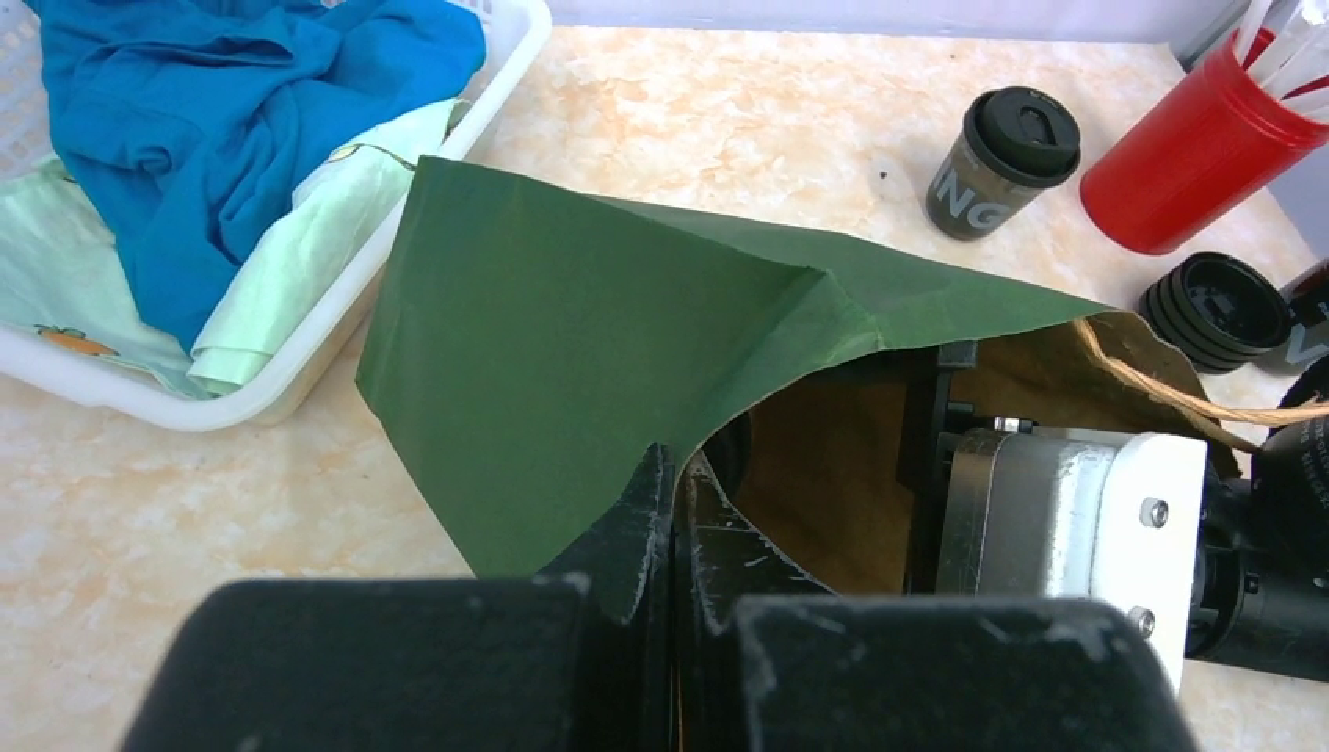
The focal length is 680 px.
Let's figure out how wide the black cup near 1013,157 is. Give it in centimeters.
Best guess: 7.9 cm.
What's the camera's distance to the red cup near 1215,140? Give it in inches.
Looks like 20.1 in.
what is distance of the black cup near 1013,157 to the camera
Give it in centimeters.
47.5 cm.
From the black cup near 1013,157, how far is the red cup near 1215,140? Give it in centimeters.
Roughly 18.0 cm in a straight line.
